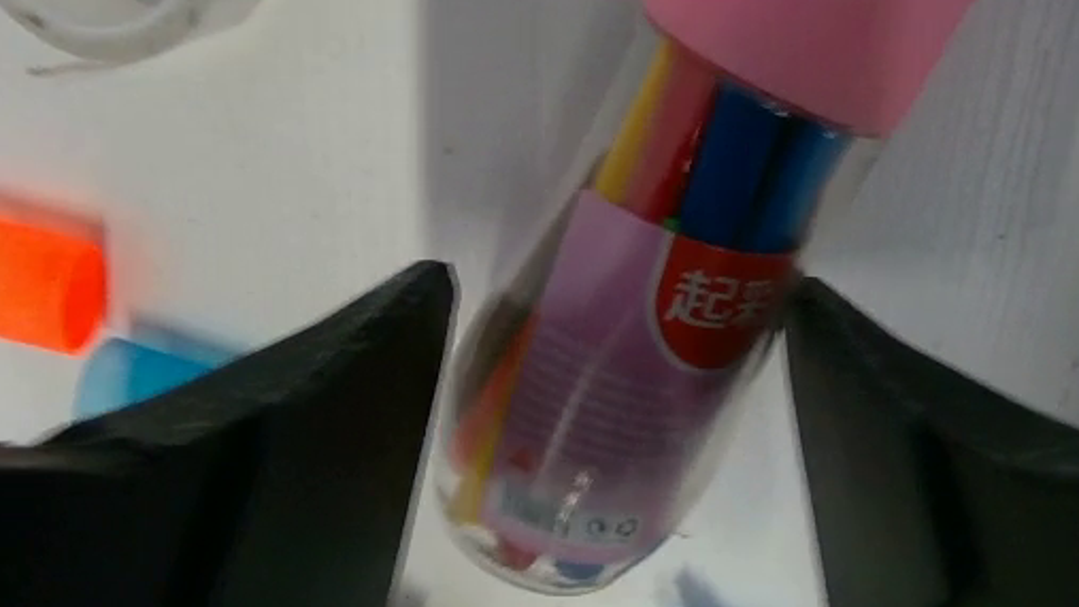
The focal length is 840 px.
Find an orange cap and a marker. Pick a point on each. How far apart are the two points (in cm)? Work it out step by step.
Orange cap: pixel (35, 280), depth ≈ 17.2 cm
Marker: pixel (743, 126), depth ≈ 11.4 cm
Difference across the image ≈ 14.3 cm
Depth difference = 17.2 − 11.4 = 5.8 cm
Total distance = √(difference across the image² + depth difference²) = √(14.3² + 5.8²) = 15.4 cm
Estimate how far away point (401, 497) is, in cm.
12.6
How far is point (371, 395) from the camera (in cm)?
11.2
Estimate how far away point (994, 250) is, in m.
0.156
